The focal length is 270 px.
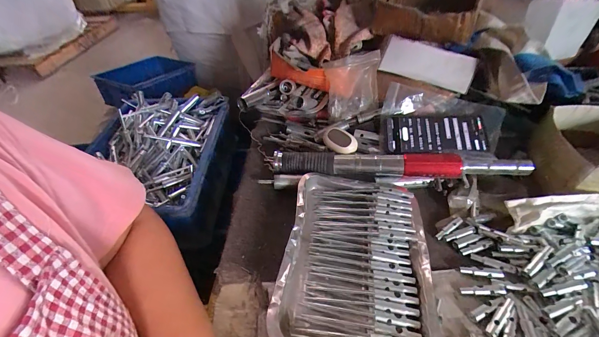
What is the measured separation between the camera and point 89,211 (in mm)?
243

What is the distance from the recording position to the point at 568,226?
38.7 cm

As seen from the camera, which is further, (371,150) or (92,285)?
(371,150)

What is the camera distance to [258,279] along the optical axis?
36.0 centimetres

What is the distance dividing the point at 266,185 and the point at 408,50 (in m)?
0.351

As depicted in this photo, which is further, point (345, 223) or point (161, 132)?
point (161, 132)

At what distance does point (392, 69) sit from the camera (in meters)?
0.523

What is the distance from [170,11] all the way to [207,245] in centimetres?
90.7

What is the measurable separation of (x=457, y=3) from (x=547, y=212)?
0.498m

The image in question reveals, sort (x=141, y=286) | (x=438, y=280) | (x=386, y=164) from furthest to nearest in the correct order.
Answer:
(x=386, y=164), (x=438, y=280), (x=141, y=286)

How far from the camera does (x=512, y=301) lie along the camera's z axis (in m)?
0.326

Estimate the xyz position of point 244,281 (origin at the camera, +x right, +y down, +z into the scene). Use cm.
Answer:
(-7.2, 14.8, 35.8)

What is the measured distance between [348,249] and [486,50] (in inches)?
18.16

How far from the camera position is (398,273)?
34.7 centimetres

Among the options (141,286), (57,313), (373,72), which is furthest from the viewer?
(373,72)

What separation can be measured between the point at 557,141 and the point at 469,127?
0.423 feet

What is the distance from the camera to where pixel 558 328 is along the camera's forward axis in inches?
11.80

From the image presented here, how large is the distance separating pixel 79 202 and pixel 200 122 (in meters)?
0.515

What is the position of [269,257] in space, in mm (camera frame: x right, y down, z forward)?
(-43, 125, 383)

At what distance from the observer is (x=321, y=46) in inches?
21.52

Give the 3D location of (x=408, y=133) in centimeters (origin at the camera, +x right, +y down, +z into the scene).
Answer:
(19.1, -6.1, 48.0)

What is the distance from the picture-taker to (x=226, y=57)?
101.6cm

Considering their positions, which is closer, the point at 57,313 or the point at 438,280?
the point at 57,313
